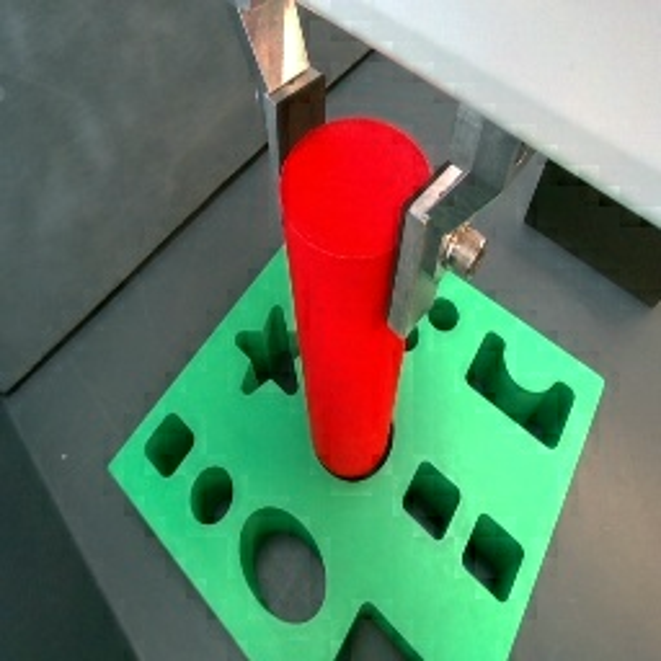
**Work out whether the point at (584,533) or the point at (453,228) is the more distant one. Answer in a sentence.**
The point at (584,533) is farther.

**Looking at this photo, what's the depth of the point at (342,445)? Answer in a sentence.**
Its depth is about 211 mm.

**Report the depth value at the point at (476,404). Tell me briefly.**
Close to 262 mm.

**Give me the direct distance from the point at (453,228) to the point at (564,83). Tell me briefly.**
About 52 mm.

